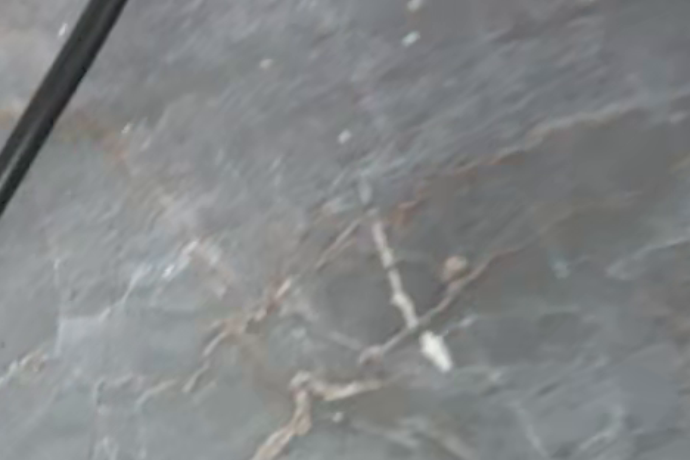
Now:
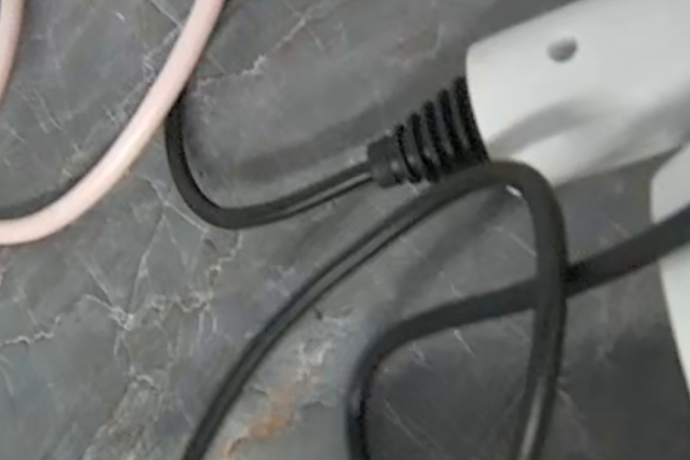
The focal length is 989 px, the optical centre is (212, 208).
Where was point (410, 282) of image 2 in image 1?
out of view
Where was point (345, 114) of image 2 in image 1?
out of view
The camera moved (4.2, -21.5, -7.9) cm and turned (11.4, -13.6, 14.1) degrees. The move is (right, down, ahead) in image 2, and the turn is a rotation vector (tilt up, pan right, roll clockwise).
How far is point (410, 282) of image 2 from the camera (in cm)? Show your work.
In image 1: out of view, so can't triangulate
Depth: about 24.0 cm
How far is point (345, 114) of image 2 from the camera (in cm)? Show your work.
In image 1: out of view, so can't triangulate
Depth: about 25.5 cm
